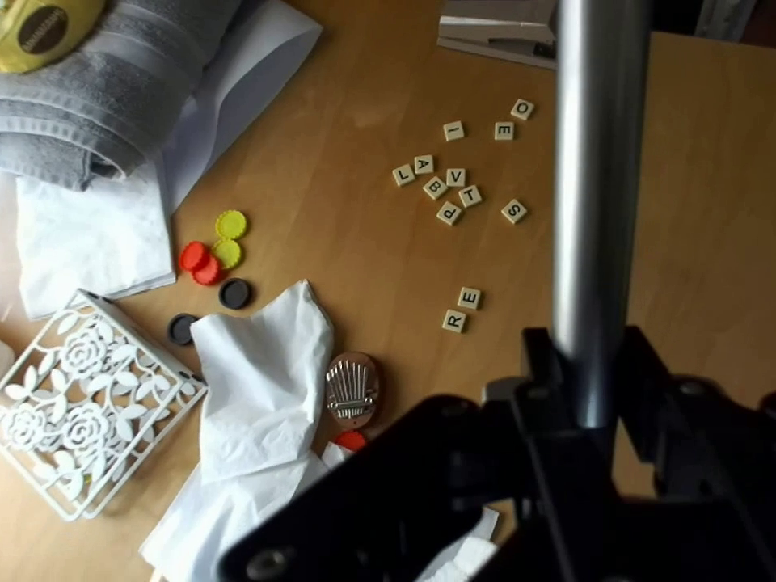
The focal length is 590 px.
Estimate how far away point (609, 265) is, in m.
0.139
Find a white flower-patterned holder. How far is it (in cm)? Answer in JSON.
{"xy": [94, 394], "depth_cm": 54.6}
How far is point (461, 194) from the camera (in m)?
0.581
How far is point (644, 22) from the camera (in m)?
0.119
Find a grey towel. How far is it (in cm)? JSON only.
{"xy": [69, 122], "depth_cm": 54.8}
